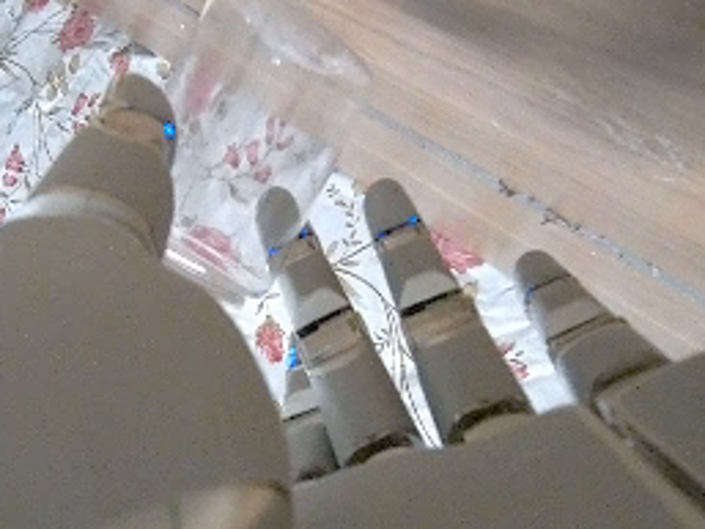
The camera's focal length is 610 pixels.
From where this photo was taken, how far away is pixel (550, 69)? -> approx. 19.1 cm
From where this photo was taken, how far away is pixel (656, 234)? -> approx. 25.8 cm
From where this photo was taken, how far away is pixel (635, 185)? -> approx. 22.9 cm
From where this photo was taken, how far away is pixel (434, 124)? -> approx. 30.3 cm
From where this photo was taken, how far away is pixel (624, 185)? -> approx. 23.4 cm
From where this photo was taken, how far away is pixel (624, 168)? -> approx. 22.2 cm
